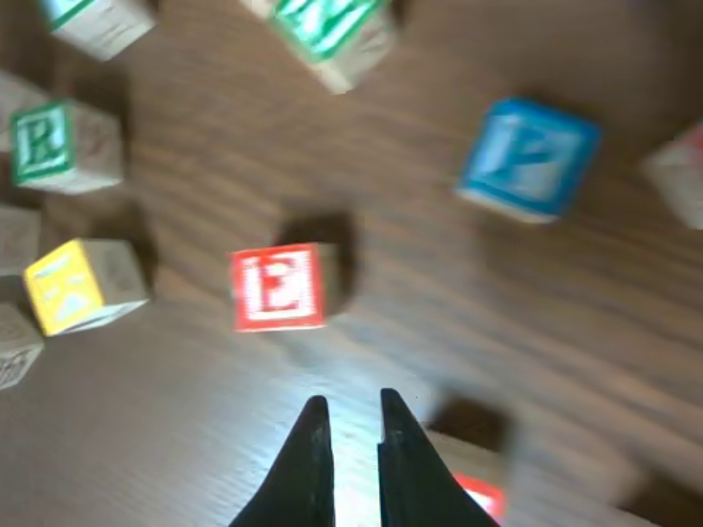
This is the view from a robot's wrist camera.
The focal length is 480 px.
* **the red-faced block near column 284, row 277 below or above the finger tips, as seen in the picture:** above
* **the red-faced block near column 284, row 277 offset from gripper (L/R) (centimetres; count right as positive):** -2.0
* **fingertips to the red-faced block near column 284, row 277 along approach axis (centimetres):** 7.6
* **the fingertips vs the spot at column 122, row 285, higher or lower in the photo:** lower
